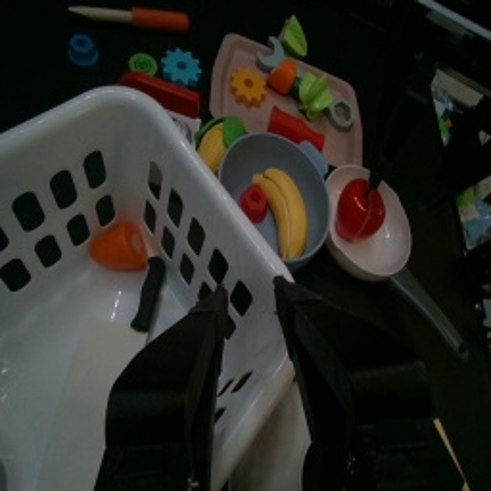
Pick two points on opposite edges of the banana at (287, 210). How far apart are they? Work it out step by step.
True span ≈ 3.4 cm
Edge pixels: (275, 215), (304, 205)
Span in the image = sqrt((304 - 275)^2 + (215 - 205)^2) = 31 px
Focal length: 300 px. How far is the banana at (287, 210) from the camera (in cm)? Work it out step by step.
Depth = focal length * true span / span in the image = 300 * 3.4 / 31 = 32.9 cm
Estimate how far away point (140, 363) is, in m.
0.082
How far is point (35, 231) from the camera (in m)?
0.219
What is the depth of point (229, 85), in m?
0.436
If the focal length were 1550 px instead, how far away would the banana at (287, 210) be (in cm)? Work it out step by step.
Depth = focal length * true span / span in the image = 1550 * 3.4 / 31 = 170.0 cm
